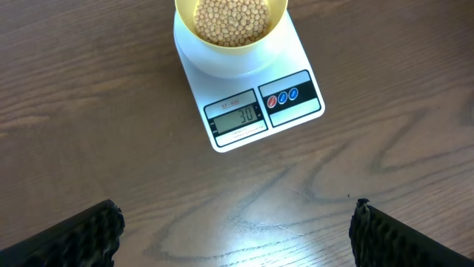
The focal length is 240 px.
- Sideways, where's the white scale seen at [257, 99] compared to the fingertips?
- Looks like 2.4 centimetres to the right.
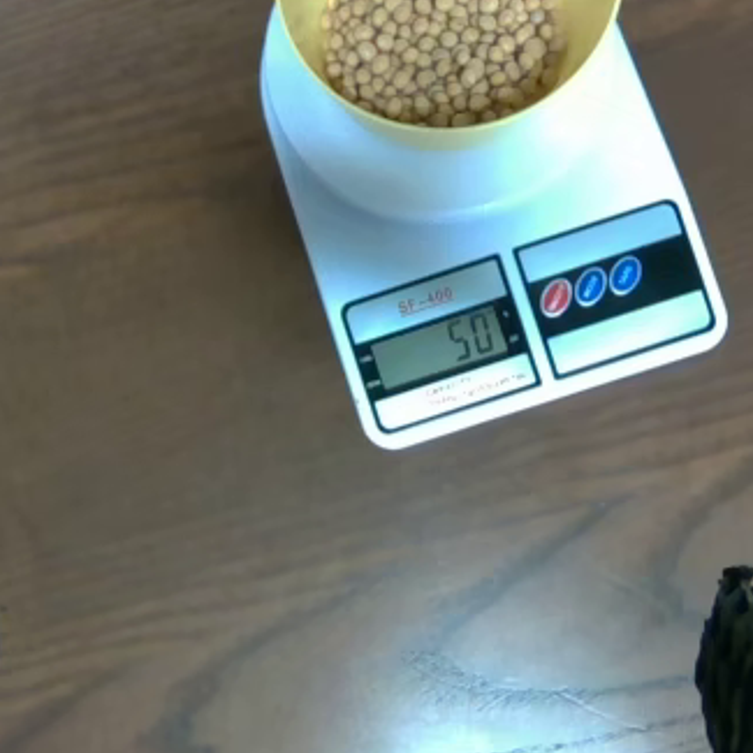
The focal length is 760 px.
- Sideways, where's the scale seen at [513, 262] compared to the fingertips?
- Looks like 6.6 centimetres to the right.
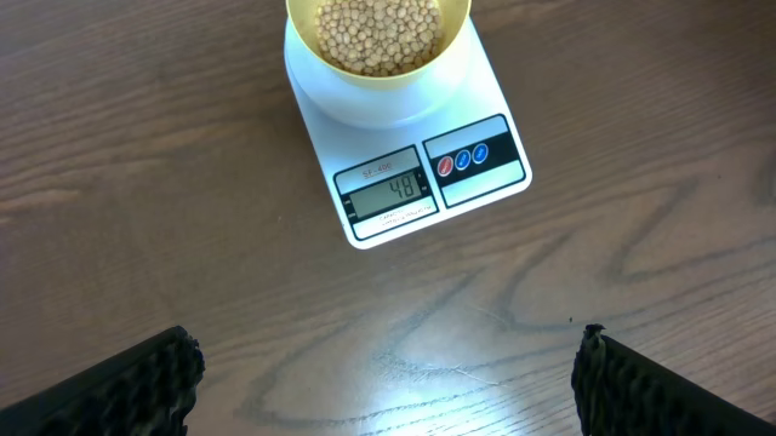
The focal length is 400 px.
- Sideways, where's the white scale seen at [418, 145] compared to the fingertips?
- Looks like 2.2 centimetres to the right.
